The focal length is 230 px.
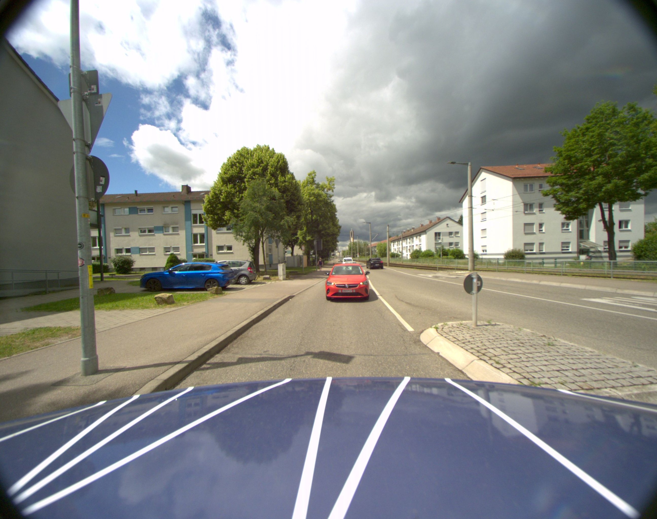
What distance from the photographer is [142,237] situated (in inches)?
1193

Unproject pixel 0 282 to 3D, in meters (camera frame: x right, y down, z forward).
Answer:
(-14.64, 0.90, 10.27)

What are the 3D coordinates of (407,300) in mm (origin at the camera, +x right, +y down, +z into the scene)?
(3042, 1497, 9023)

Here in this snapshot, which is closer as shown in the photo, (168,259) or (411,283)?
(411,283)

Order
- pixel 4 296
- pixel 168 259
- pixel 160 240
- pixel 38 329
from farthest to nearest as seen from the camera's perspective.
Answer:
1. pixel 160 240
2. pixel 168 259
3. pixel 4 296
4. pixel 38 329

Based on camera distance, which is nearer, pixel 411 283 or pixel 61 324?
pixel 61 324

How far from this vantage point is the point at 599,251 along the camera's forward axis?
1221 inches

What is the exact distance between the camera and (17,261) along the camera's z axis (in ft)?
35.8

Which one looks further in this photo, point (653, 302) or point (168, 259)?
point (168, 259)

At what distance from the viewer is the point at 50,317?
6.75 metres

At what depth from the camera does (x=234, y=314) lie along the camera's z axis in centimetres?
694

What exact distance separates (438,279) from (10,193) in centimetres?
2329

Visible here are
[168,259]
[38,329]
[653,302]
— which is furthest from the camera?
[168,259]

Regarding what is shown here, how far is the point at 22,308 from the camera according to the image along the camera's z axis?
26.1ft

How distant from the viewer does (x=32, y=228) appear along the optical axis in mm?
11595

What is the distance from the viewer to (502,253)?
33816 millimetres

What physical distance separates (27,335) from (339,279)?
8.26 meters

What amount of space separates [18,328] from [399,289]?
1317 centimetres

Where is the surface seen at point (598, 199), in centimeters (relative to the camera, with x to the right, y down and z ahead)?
(2209, -517, 1900)

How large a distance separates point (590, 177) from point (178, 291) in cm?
3223

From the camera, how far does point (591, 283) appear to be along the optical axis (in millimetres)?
10522

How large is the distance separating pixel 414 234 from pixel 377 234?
24437 millimetres

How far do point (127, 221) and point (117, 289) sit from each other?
79.7 ft
